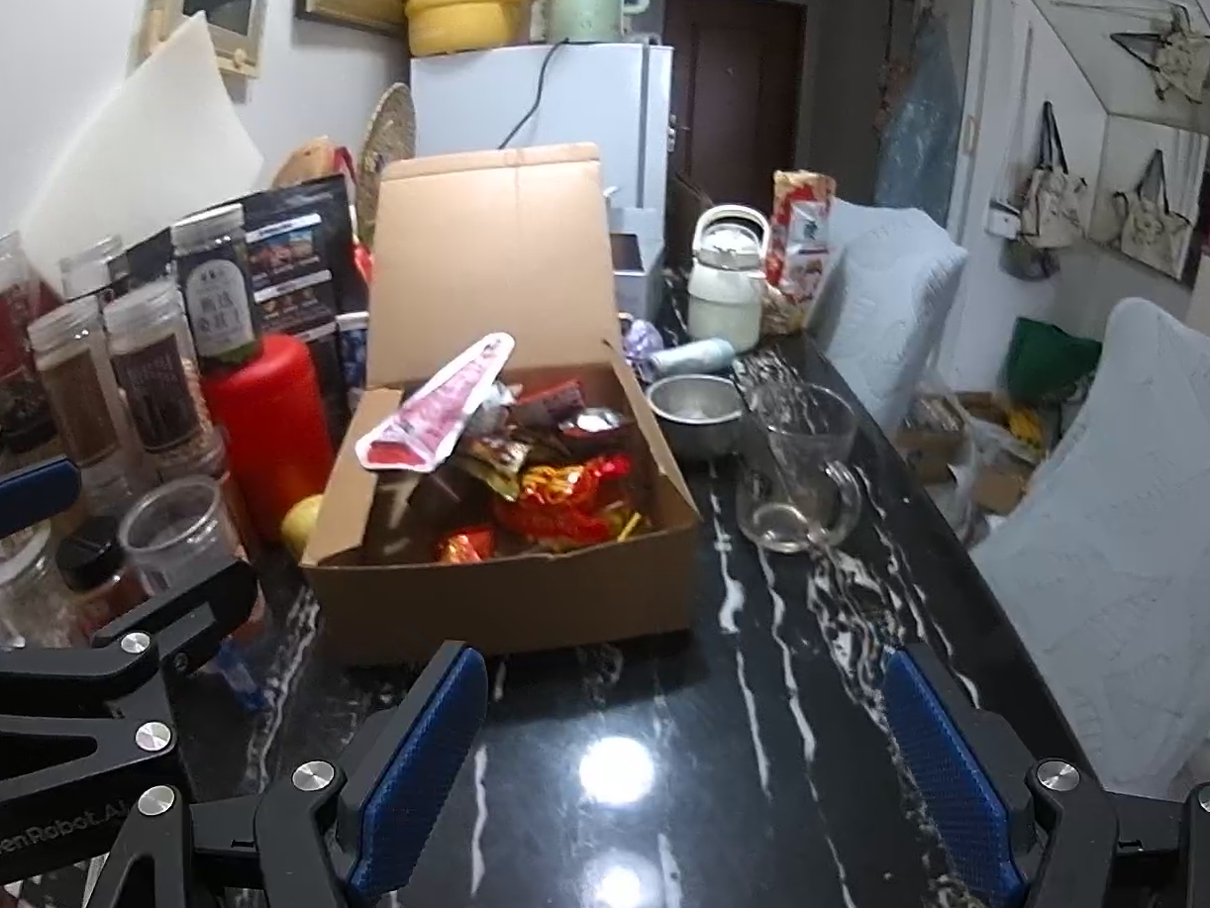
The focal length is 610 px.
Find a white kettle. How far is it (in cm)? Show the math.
Location: (728, 237)
Endpoints: (690, 274), (763, 281)
Apparent size = √((763 − 690)² + (281 − 274)²) = 73 px
Actual size ≈ 9.4 cm
Depth = focal length × actual size / apparent size = 610 × 9.4 / 73 = 78.5 cm
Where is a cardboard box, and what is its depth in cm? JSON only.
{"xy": [486, 242], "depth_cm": 52.2}
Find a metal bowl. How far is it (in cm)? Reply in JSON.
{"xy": [717, 425], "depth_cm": 53.2}
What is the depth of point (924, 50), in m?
1.807
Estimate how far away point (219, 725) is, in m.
0.282
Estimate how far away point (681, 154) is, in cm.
357.2
